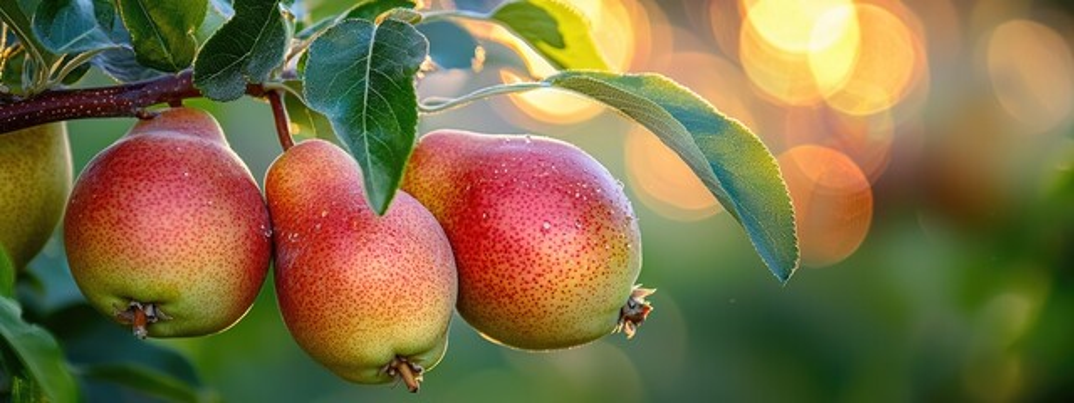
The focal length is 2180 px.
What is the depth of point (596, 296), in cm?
75.0
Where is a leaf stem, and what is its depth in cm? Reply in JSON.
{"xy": [477, 96], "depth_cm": 77.1}
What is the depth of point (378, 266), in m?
0.72
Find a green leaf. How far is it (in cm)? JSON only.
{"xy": [707, 153], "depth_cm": 73.7}
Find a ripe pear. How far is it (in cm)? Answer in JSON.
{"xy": [356, 271], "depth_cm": 71.5}
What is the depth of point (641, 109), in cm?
73.1
